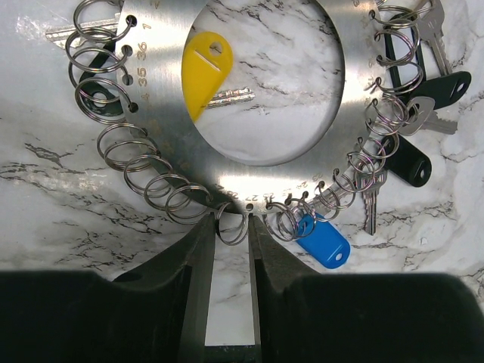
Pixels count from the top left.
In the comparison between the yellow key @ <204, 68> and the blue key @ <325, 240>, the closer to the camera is the yellow key.
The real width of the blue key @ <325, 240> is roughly 23 mm.
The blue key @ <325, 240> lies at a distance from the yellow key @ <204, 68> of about 120 mm.
